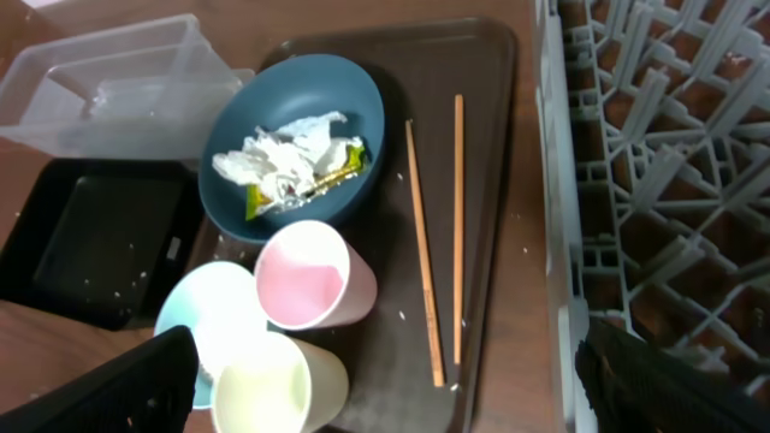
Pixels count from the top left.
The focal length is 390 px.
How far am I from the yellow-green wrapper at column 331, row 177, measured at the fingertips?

about 28.9 cm

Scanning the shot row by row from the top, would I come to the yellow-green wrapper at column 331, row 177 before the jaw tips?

yes

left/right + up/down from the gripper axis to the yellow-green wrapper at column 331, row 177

left 4.9 cm and down 5.1 cm

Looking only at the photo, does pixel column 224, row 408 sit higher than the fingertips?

no

